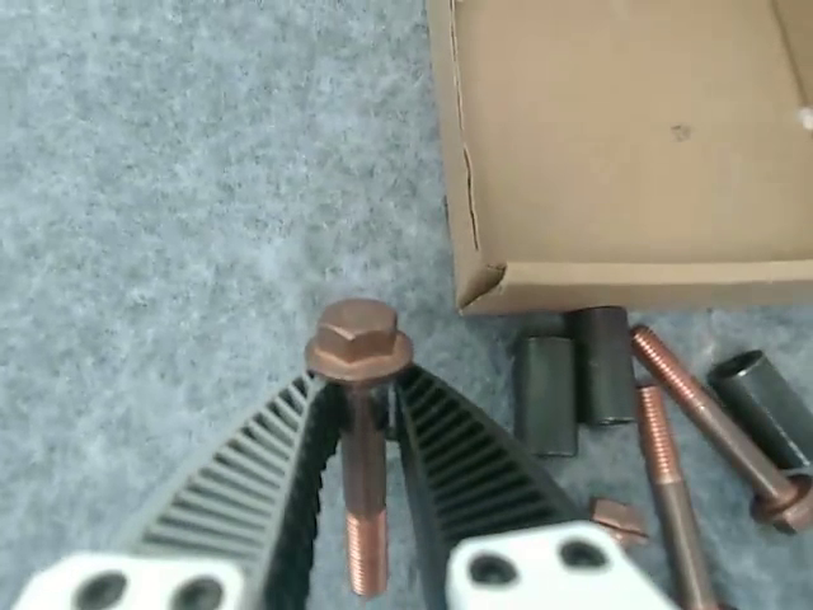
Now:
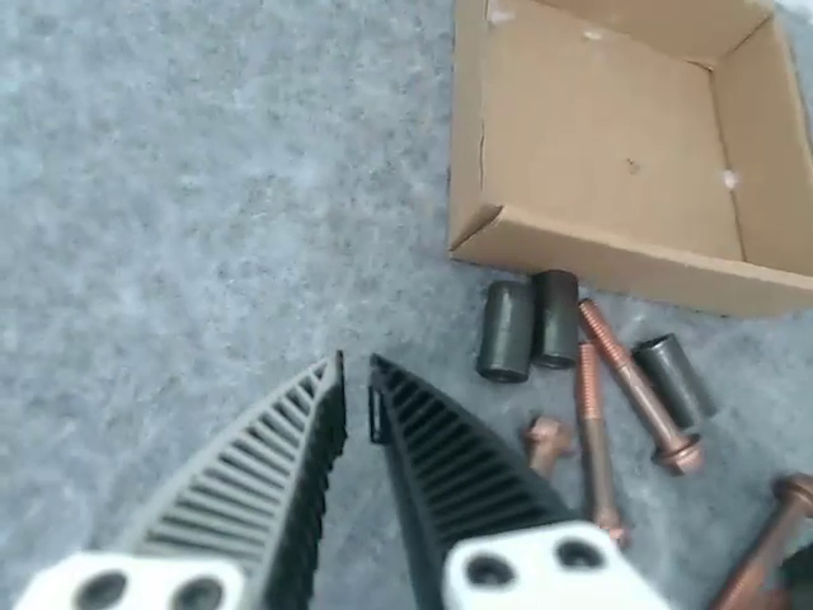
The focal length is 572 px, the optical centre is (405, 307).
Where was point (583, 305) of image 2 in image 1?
[639, 335]
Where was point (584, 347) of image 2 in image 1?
[647, 391]
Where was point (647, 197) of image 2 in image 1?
[705, 171]
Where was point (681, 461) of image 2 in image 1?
[791, 519]
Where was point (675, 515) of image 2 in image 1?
[787, 575]
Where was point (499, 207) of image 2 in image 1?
[502, 269]
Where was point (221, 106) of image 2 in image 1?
[164, 190]
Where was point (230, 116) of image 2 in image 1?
[176, 200]
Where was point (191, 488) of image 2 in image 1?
on the gripper
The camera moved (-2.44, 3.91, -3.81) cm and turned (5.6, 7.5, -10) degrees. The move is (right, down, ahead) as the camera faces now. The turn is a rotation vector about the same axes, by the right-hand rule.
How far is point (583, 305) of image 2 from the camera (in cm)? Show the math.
Match in image 1: (639, 335)
Lens distortion: small
With the camera's turn undone = (639, 335) rotated by (-5.6, -7.5, 10) degrees = (545, 422)
Shift in y = 422 - 305 = 117 px
Pixels from centre = 422 - 307 = 115 px
Depth = (focal length * move down - pixels from centre * move ahead) / shift = (572 * 3.91 - 115 * (-3.81)) / 117 = (2236.52 - (-438.15)) / 117 = 2674.67 / 117 = 22.9 cm
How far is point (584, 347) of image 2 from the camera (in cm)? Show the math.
Match in image 1: (647, 391)
Lens distortion: small
With the camera's turn undone = (647, 391) rotated by (-5.6, -7.5, 10) degrees = (545, 478)
Shift in y = 478 - 347 = 131 px
Pixels from centre = 478 - 307 = 171 px
Depth = (focal length * move down - pixels from centre * move ahead) / shift = (572 * 3.91 - 171 * (-3.81)) / 131 = (2236.52 - (-651.51)) / 131 = 2888.03 / 131 = 22.0 cm
